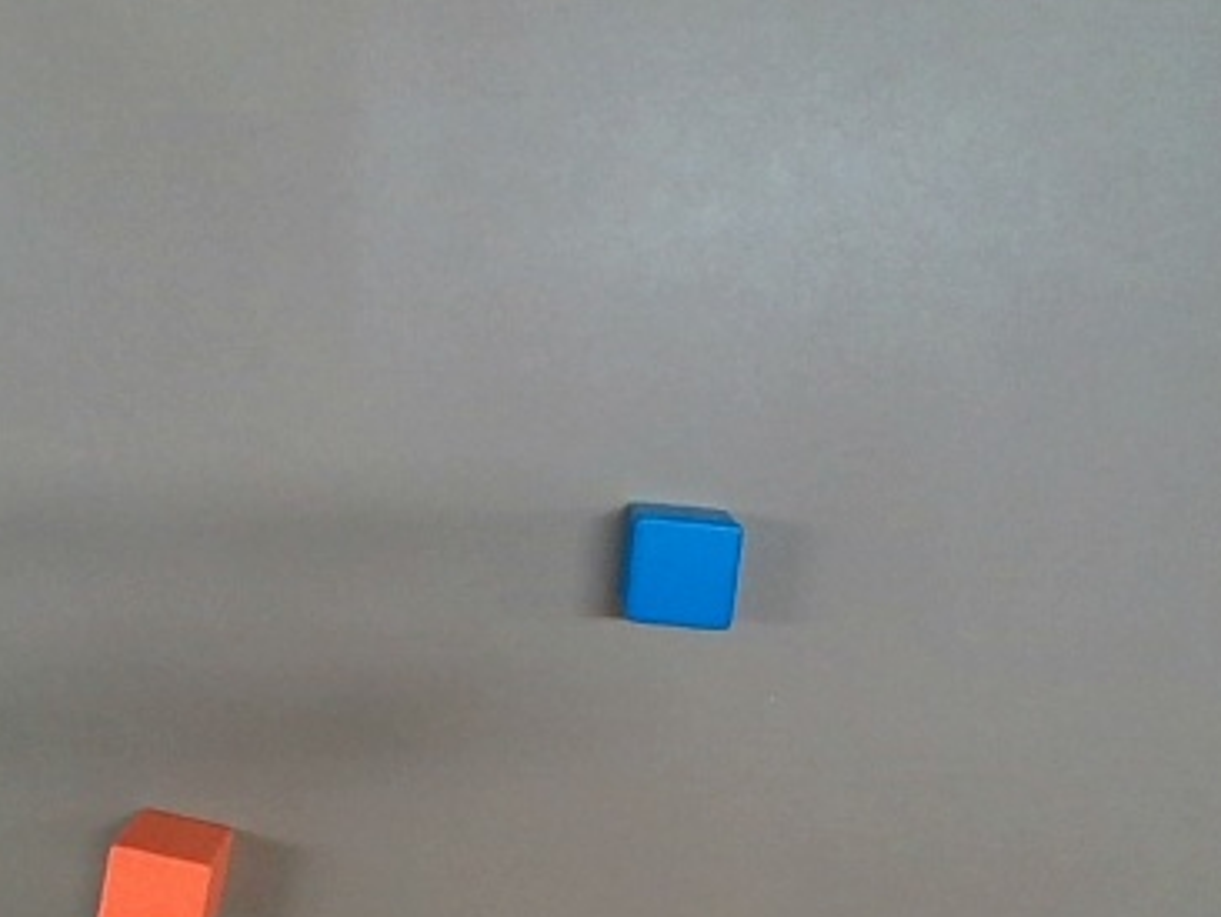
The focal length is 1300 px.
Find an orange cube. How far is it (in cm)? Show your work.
Location: (168, 861)
Edge pixels: (109, 871), (223, 895)
Span in the image = sqrt((223 - 109)**2 + (895 - 871)**2) = 116 px
True span ~ 5.5 cm
Distance from the camera = focal length * true span / span in the image = 1300 * 5.5 / 116 = 61.6 cm
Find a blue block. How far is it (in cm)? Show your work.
Location: (678, 551)
Edge pixels: (677, 626), (687, 507)
Span in the image = sqrt((687 - 677)**2 + (626 - 507)**2) = 119 px
True span ~ 5.5 cm
Distance from the camera = focal length * true span / span in the image = 1300 * 5.5 / 119 = 60.1 cm
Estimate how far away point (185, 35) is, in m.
0.588
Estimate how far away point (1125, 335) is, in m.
0.618
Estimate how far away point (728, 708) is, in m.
0.654
